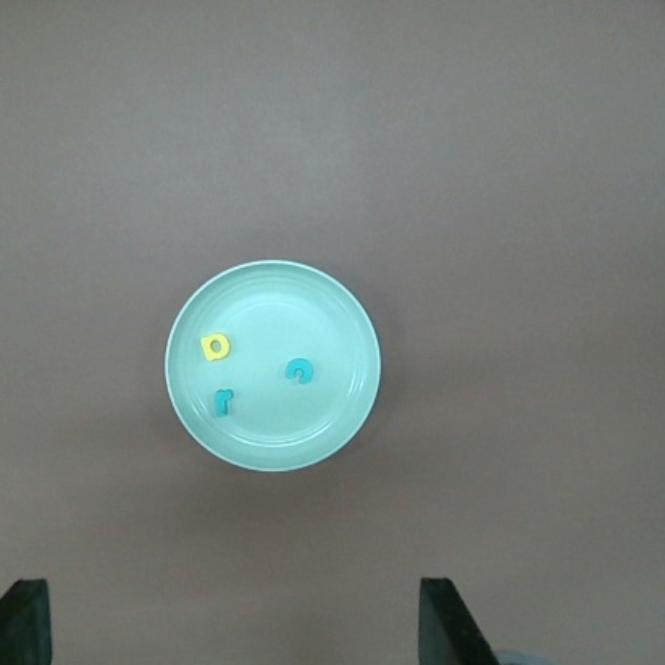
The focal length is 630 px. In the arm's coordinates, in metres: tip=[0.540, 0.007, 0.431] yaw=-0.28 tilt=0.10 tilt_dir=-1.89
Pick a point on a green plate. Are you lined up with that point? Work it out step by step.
Green plate: at (273, 363)
Spot straight below the gripper: (267, 336)
Offset right in the image ~ 0.006 m
Offset up in the image ~ -0.027 m
Image right, in the arm's axes = (cos(yaw), sin(yaw)) = (cos(-0.28), sin(-0.28)) = (0.961, -0.276)
Image up, in the arm's axes = (-sin(yaw), cos(yaw)) = (0.276, 0.961)
Move = offset right * image right + offset up * image up = 0.006 * (0.961, -0.276) + (-0.027) * (0.276, 0.961) = (-0.002, -0.028) m
Goal = tip + move = (0.540, 0.007) + (-0.002, -0.028) = (0.538, -0.021) m
Distance to move = sqrt((-0.002)**2 + (-0.028)**2) = 0.028 m
Lined up (within 0.02 m)? 0.028 >= 0.02, so no
